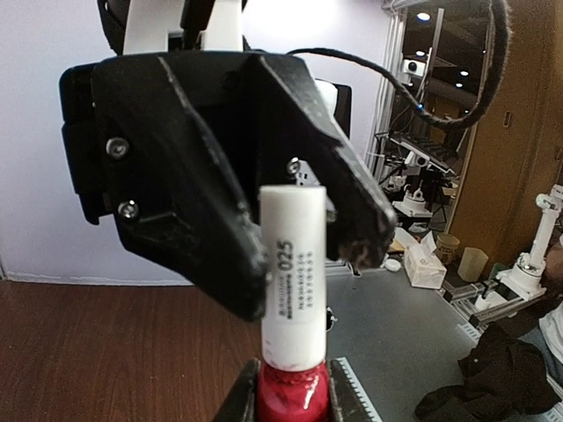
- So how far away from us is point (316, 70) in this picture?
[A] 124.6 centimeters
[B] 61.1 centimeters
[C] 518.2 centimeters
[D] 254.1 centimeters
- B
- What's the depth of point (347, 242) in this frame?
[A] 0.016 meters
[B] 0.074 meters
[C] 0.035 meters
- B
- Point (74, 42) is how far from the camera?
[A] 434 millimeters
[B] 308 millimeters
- A
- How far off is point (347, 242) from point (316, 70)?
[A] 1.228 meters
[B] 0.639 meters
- B
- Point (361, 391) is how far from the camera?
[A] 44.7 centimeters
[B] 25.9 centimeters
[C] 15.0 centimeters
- A
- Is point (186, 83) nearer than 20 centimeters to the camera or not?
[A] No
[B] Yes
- B
